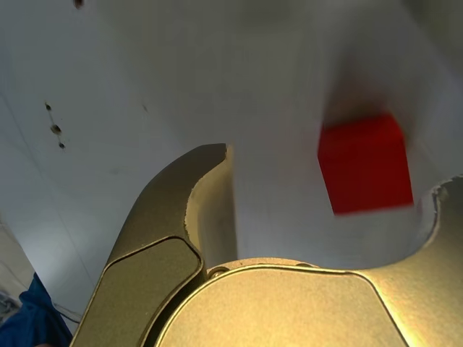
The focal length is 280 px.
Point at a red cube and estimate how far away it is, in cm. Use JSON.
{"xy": [362, 155], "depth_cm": 14.8}
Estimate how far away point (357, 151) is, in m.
0.148
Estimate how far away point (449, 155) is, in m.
0.165
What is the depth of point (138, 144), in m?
0.238
